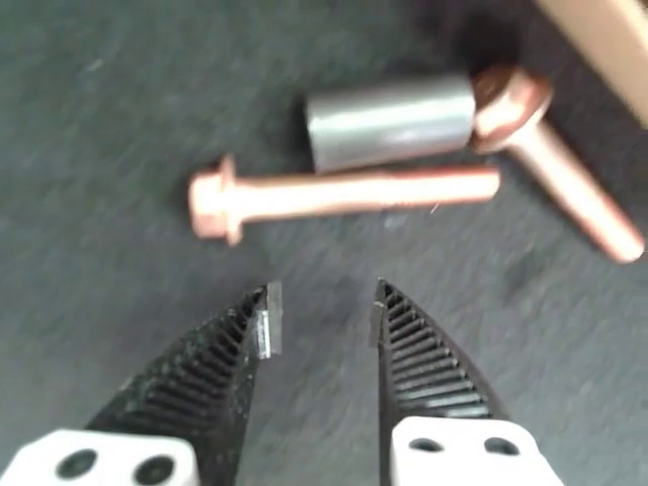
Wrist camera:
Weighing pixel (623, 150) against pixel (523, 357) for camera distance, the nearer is pixel (623, 150).
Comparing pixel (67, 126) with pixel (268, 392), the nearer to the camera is pixel (67, 126).
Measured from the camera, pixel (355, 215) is 4.9 inches away.
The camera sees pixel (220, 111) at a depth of 4.5 inches.
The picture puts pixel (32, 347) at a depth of 5.8 inches.
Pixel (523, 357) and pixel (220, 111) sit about 4.6 inches from each other.
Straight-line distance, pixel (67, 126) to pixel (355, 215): 3.0 inches.
